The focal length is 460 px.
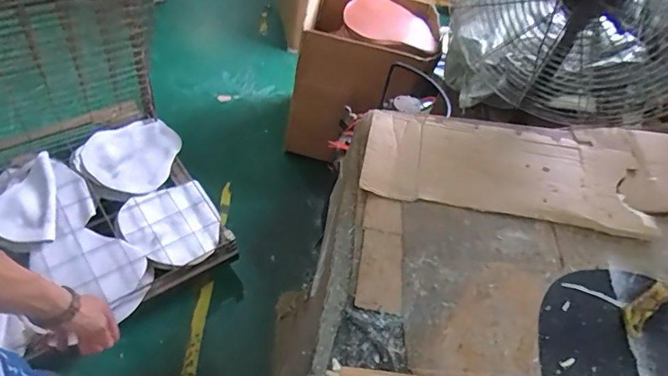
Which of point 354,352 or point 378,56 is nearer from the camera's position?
point 354,352

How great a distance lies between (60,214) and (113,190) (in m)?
0.181

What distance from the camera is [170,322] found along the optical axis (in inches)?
57.29

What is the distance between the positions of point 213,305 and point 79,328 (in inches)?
35.77

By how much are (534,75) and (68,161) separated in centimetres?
156.7

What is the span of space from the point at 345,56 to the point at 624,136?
0.931 metres

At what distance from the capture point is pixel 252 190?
182.7cm

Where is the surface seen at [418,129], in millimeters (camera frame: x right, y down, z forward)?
(197, -137, 1071)

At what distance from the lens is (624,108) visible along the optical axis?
1261mm

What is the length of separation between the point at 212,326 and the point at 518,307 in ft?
3.350

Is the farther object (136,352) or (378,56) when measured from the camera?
(378,56)

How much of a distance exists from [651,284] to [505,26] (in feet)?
2.456

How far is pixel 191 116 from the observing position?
2177 millimetres

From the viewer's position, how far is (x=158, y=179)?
5.235ft

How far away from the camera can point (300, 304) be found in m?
1.551

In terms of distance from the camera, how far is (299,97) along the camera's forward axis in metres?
1.874

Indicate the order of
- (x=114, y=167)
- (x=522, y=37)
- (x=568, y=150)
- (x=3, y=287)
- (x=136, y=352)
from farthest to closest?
(x=114, y=167) > (x=136, y=352) > (x=522, y=37) > (x=568, y=150) > (x=3, y=287)

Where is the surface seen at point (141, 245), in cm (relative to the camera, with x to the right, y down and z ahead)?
(-60.5, 18.1, 143.5)

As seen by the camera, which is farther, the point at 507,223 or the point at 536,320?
the point at 507,223

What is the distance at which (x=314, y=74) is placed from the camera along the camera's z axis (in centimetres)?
175.8

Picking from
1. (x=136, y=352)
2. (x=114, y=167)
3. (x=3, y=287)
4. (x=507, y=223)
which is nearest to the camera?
(x=3, y=287)

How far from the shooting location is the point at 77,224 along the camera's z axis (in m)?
1.439

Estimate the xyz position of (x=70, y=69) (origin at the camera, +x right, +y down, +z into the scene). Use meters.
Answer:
(-0.850, -0.381, 1.473)
